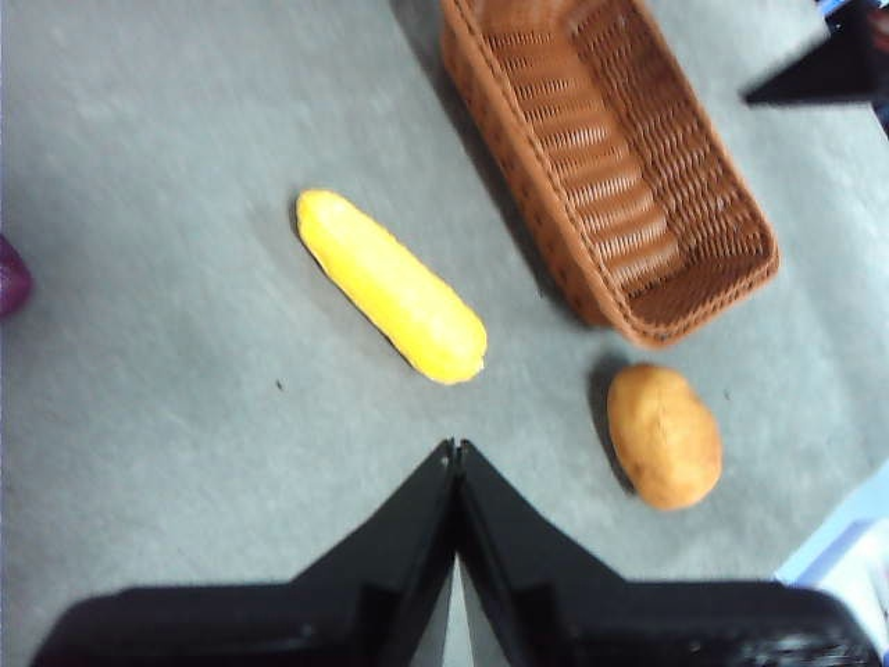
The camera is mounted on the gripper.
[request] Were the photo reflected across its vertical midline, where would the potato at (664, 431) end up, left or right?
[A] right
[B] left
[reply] B
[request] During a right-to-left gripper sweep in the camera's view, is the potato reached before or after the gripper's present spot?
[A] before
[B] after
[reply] A
